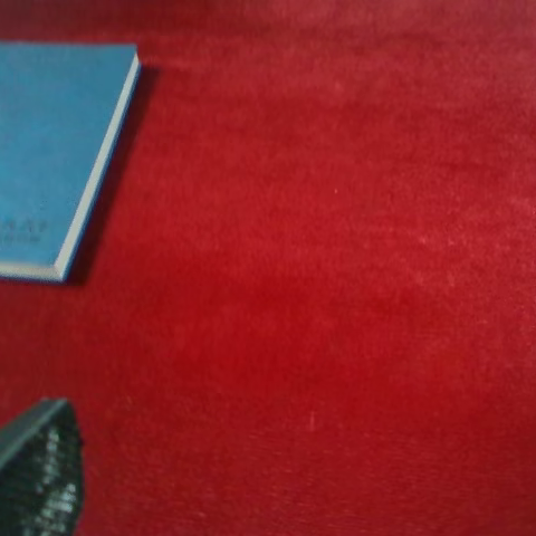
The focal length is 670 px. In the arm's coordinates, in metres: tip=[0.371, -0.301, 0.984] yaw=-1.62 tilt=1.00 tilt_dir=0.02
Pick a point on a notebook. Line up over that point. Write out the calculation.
Notebook: at (32, 146)
Spot straight below the gripper: below the picture
Gap right in the picture ~ -0.219 m
Gap up in the picture ~ 0.296 m
Picture right, in the arm's axes = (cos(yaw), sin(yaw)) = (cos(-1.62), sin(-1.62)) = (-0.049, -0.999)
Picture up, in the arm's axes = (-sin(yaw), cos(yaw)) = (0.999, -0.049)
Move = gap right * picture right + gap up * picture up = -0.219 * (-0.049, -0.999) + 0.296 * (0.999, -0.049) = (0.306, 0.204) m
New position = tip + move = (0.371, -0.301) + (0.306, 0.204) = (0.677, -0.097) m
Distance to move = sqrt(0.306**2 + 0.204**2) = 0.368 m
Lined up before moving (within 0.02 m)? 0.368 >= 0.02, so no
